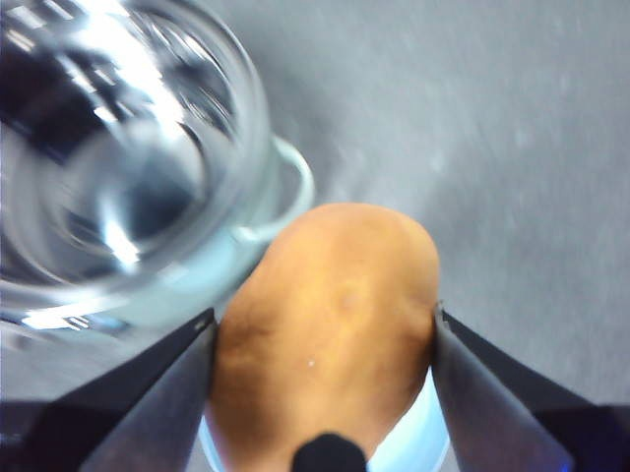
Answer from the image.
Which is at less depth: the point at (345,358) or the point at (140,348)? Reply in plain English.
From the camera's viewpoint, the closer of the point at (345,358) and the point at (140,348) is the point at (345,358).
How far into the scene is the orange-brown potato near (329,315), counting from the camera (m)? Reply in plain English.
The camera depth at the orange-brown potato near (329,315) is 0.104 metres.
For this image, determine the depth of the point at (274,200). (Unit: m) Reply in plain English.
The point at (274,200) appears at a camera distance of 0.296 metres.
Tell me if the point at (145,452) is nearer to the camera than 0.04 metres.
no
